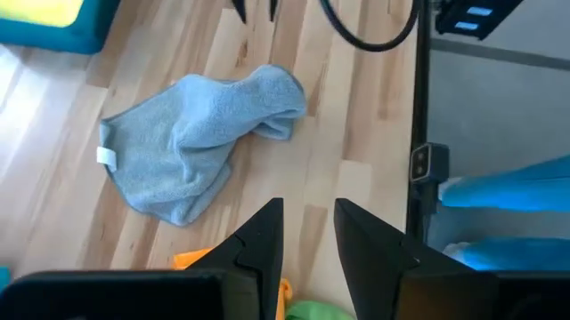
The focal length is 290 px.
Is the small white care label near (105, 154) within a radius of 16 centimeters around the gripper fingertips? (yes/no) no
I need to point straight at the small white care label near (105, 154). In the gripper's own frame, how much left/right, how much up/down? left by 25.1 centimeters and down by 6.4 centimeters
